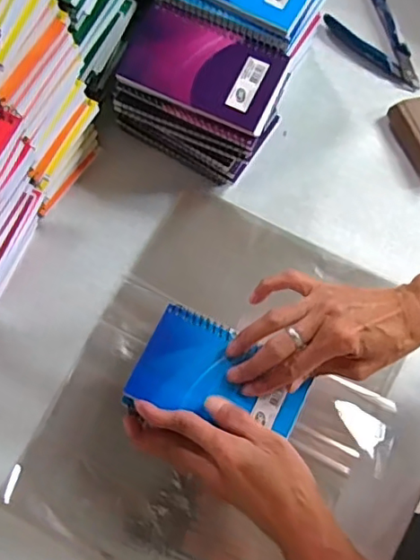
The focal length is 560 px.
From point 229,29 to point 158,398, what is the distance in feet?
1.082

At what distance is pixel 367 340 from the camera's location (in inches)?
15.85

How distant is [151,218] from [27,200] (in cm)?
13.6

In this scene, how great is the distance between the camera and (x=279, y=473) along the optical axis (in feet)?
1.272

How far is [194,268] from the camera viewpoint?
0.533m

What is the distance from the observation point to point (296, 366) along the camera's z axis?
410 millimetres

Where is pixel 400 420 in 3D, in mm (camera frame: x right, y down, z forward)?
(167, 124, 490)

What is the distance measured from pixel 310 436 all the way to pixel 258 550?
10.5 centimetres

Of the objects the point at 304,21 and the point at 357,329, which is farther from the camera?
the point at 304,21

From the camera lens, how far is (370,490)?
47.6 centimetres

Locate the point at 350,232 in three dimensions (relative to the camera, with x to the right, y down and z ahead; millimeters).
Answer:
(133, -44, 539)

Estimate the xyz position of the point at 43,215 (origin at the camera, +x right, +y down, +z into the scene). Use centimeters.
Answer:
(-16.0, -6.1, 53.1)

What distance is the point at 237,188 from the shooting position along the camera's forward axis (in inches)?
21.36

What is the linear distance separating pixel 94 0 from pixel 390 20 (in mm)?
315

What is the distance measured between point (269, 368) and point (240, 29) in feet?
0.992

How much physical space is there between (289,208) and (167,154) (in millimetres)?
131

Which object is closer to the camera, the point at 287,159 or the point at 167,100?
the point at 167,100

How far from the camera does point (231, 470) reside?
390mm

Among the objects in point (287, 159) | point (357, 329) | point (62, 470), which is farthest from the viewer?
point (287, 159)

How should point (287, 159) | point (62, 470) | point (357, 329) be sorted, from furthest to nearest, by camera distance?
point (287, 159)
point (62, 470)
point (357, 329)

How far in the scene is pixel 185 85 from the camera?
1.565 feet

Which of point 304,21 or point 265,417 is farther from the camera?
point 304,21

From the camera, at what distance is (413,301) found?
0.422m
